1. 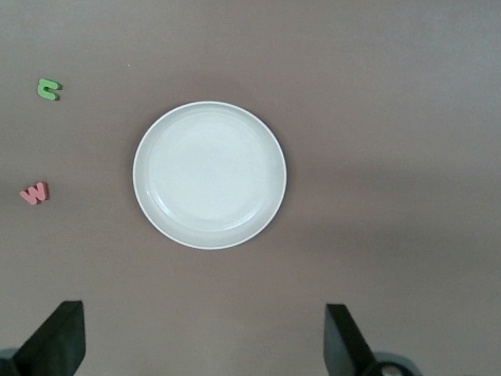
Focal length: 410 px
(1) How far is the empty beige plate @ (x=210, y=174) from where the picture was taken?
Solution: around 21.4 inches
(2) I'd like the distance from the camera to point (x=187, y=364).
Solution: around 25.0 inches
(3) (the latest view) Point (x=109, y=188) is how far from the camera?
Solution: around 21.8 inches
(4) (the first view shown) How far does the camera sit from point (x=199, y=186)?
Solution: around 21.6 inches
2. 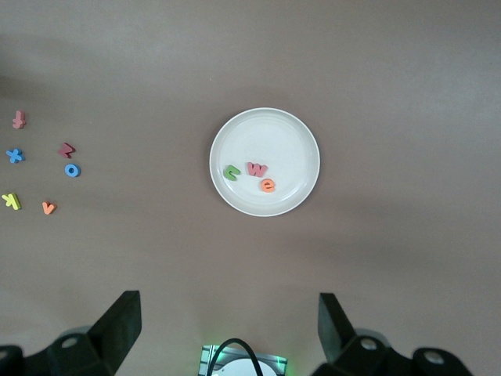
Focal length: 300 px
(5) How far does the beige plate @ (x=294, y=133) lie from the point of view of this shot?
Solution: around 21.2 inches
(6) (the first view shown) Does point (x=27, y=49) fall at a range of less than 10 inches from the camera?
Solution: no
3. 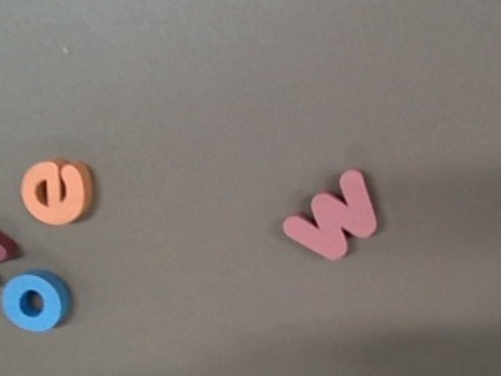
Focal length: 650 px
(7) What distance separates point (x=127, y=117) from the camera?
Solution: around 10.0 inches
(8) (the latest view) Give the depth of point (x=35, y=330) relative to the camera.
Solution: around 10.6 inches
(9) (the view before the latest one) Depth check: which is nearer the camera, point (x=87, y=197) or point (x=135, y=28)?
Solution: point (x=135, y=28)
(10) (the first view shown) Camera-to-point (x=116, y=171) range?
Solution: around 21.5 inches
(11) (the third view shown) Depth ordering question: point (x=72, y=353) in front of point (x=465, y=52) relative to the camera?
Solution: no
